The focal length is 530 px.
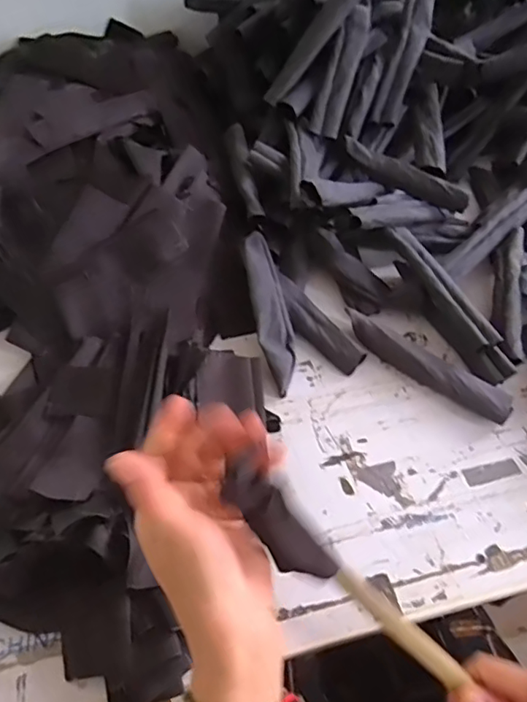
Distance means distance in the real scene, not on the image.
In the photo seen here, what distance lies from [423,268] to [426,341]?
7.8 cm

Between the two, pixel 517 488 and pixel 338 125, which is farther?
pixel 338 125

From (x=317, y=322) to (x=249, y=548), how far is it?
284 mm

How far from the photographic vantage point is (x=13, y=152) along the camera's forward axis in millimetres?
614

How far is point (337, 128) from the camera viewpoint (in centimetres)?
68.0

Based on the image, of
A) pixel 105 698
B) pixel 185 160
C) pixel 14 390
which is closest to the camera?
pixel 105 698

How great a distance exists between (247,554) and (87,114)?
0.579 meters

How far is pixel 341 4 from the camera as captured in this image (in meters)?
0.654

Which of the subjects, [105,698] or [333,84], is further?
[333,84]

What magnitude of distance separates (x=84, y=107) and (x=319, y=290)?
0.380 metres

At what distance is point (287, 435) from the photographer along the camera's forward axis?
0.504 m

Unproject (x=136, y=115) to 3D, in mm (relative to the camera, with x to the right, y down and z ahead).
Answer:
(-161, -298, 676)

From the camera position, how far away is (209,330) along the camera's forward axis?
1.900 ft

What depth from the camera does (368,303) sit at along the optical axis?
592 millimetres

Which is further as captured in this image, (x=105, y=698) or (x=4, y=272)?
(x=4, y=272)

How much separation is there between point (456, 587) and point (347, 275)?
0.330 m

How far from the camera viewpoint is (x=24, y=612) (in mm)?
400

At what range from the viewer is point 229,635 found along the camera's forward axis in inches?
11.81

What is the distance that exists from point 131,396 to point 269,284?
190mm

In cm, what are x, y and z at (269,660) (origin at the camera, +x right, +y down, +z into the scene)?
(0.4, 18.2, 31.4)

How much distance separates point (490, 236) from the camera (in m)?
0.618

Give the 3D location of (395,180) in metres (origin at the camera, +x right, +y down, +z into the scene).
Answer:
(0.167, -0.214, 0.671)

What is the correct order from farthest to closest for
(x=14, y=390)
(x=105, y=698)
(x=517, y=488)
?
(x=14, y=390), (x=517, y=488), (x=105, y=698)
